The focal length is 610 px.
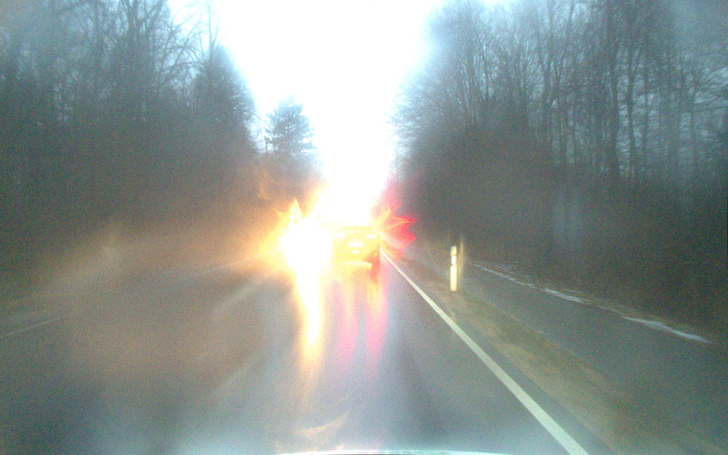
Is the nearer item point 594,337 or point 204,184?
point 594,337

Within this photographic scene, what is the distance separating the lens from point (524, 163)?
33291mm

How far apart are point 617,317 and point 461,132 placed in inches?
1136

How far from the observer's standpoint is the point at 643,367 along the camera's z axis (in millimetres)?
7308

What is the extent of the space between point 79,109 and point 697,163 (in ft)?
65.0

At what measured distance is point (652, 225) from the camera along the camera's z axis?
1857 cm

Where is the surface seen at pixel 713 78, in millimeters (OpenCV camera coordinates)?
(9069, -3661, 16156)

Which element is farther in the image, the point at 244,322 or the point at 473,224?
the point at 473,224

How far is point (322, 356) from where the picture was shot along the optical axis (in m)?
7.28

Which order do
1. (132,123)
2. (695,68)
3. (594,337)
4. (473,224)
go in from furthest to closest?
1. (132,123)
2. (695,68)
3. (473,224)
4. (594,337)

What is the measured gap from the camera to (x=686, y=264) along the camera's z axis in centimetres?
1689

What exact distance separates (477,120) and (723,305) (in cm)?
2742

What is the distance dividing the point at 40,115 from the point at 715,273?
2566 cm

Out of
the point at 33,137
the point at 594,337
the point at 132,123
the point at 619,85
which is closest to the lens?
the point at 594,337

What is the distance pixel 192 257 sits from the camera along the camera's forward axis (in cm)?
3797

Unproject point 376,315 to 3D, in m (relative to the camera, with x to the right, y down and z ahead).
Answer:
(0.21, 2.97, 20.77)

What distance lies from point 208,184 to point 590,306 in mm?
46463

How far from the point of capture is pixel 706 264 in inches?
601

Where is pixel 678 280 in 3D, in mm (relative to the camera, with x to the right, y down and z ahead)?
(8230, 1449, 16334)

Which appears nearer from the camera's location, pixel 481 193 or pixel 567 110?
pixel 567 110

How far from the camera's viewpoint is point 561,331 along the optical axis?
9.86 meters

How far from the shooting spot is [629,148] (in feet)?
68.0

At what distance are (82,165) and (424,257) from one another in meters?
16.9
